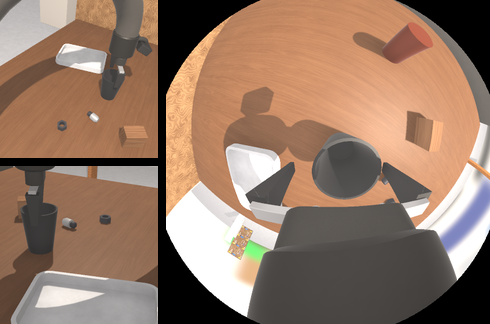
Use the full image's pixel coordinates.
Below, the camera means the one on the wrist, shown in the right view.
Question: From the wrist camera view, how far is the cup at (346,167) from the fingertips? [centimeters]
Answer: 5.8 cm

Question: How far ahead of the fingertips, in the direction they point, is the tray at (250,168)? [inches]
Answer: 2.9 in

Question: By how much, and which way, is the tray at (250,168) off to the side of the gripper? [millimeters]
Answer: 196 mm left

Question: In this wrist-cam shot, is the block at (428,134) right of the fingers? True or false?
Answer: true

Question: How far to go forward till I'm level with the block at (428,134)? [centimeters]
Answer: 4.1 cm

